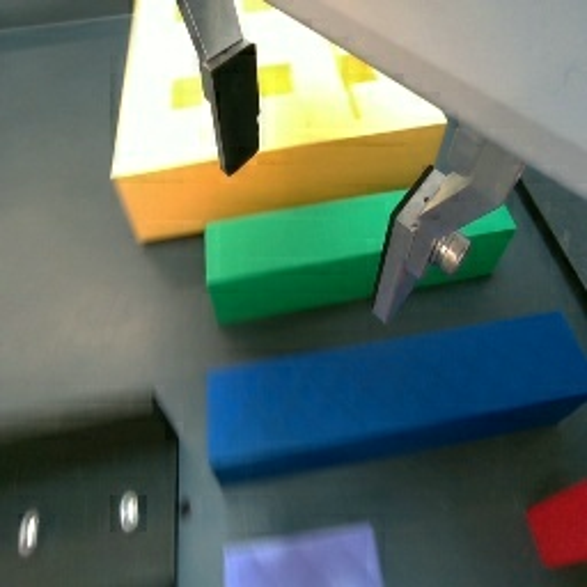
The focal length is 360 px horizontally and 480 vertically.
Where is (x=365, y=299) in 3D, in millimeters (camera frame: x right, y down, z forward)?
(55, 3, 249)

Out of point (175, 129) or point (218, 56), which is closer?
point (218, 56)

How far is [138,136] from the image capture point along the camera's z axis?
0.811 ft

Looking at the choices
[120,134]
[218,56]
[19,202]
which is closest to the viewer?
[218,56]

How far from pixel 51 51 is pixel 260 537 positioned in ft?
1.481

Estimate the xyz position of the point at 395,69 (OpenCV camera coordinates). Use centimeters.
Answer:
(2.2, -3.3, 7.1)

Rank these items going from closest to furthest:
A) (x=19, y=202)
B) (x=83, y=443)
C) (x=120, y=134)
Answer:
(x=83, y=443) → (x=120, y=134) → (x=19, y=202)

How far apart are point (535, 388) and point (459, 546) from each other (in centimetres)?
7.2

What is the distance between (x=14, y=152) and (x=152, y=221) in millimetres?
175

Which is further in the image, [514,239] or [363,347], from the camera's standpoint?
[514,239]

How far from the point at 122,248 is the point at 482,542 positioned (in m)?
0.273

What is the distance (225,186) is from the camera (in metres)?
0.252

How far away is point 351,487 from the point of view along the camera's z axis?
0.196 meters

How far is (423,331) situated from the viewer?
0.779 ft

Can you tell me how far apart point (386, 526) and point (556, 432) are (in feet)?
0.364

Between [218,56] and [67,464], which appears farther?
[67,464]

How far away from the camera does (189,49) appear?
0.298m

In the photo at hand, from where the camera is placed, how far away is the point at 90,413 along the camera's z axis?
168 millimetres

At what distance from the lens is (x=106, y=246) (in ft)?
0.899

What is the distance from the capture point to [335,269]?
225 millimetres

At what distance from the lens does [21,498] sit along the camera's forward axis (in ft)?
0.627

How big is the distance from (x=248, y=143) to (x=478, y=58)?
0.116m

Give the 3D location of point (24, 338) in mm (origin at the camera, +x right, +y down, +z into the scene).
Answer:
(-178, 23, 240)
